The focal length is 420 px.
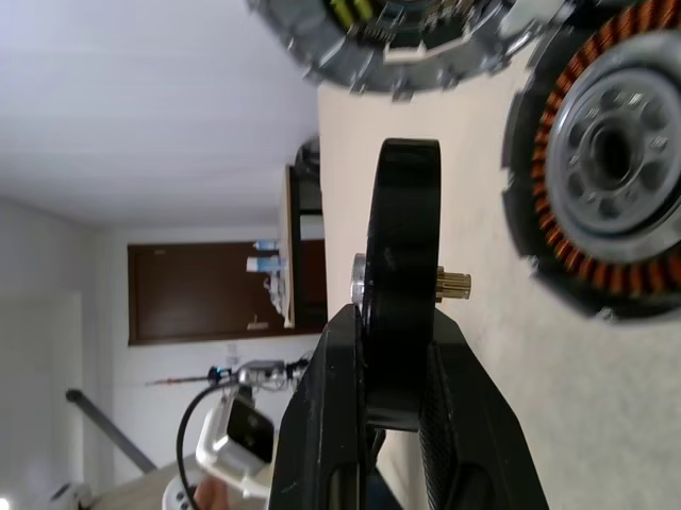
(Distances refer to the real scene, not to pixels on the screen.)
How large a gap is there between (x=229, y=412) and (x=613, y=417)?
0.226 meters

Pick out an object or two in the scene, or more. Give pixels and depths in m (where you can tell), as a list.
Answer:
- wheel (401, 287): 0.080 m
- motor stator (612, 159)

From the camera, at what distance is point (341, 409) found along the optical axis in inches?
2.57

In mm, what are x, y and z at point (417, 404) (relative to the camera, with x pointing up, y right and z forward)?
(-30, 16, 81)

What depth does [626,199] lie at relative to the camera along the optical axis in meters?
0.106

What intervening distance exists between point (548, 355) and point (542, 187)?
3.31 inches

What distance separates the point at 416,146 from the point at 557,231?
0.067 metres

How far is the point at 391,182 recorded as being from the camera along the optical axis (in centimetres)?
8.6

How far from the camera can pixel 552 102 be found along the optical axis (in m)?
0.126

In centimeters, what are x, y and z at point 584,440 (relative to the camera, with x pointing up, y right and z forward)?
(-7.6, 9.9, 16.5)

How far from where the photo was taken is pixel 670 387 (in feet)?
0.428

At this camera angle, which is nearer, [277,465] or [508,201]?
[277,465]

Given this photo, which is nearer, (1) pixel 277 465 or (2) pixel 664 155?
(1) pixel 277 465

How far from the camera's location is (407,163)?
3.48 inches

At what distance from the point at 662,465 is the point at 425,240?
127 mm

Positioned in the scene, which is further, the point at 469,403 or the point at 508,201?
the point at 508,201

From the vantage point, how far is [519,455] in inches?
2.38

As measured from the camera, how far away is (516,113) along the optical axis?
0.136 meters
